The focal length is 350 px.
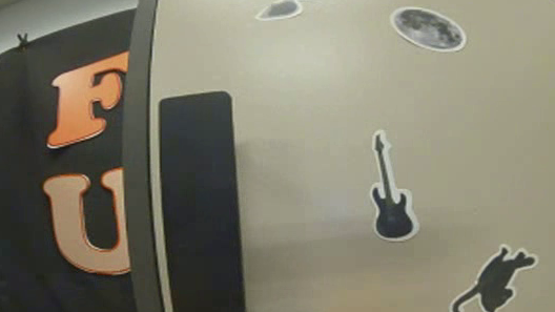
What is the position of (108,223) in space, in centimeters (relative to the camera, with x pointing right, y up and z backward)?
(-43.1, -18.7, -75.9)

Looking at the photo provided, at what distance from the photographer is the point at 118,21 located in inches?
33.51

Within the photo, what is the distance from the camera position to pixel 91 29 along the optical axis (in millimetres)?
831

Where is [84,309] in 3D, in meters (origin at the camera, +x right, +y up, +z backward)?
(-0.512, -0.455, -0.693)

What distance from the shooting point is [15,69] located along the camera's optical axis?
0.751m

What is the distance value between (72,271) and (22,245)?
16.7cm

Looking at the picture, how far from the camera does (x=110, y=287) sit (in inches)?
28.99

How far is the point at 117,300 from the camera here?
73.4 centimetres

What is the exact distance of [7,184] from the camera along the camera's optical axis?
68.7cm

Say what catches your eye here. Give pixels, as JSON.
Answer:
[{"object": "dark handle", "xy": [203, 224]}, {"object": "cabinet door", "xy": [397, 187]}]

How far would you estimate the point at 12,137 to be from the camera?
71.5 cm

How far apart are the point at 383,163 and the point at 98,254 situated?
802mm

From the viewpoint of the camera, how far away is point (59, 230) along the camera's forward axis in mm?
708

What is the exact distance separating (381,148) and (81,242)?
0.819 m

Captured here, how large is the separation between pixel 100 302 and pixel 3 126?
25.03 inches
